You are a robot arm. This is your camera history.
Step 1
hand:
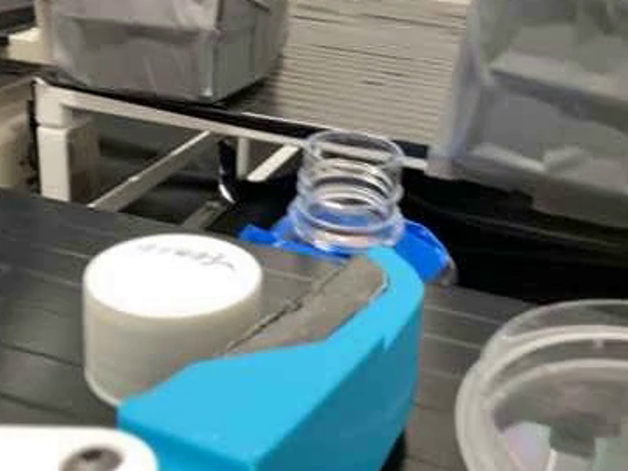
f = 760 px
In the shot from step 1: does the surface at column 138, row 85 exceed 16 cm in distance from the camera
yes

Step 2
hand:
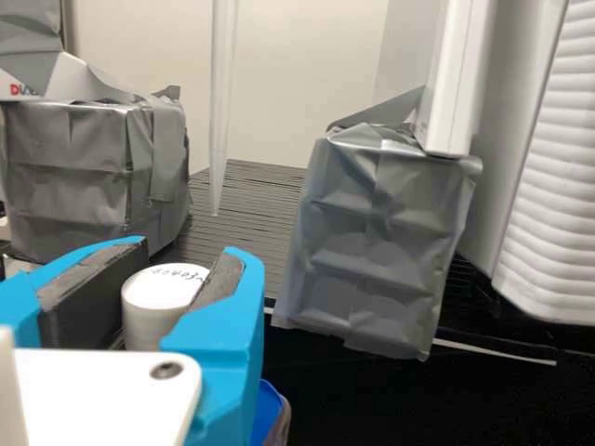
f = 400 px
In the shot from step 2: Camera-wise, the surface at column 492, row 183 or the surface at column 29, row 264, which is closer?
the surface at column 492, row 183

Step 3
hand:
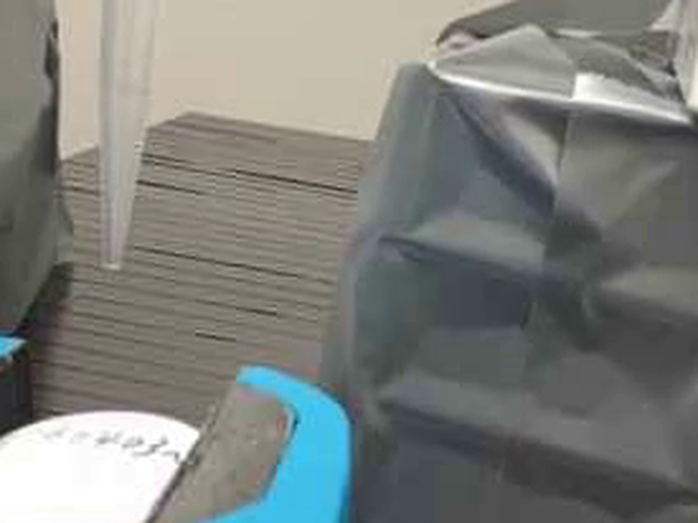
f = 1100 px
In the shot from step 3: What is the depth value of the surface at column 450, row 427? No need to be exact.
23 cm

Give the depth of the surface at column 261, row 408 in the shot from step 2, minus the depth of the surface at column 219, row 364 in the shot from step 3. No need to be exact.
-15 cm

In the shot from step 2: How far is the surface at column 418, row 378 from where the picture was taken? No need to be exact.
29 cm

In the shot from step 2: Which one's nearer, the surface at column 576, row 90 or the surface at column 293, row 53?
the surface at column 576, row 90

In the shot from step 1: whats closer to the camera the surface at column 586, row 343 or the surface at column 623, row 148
the surface at column 586, row 343

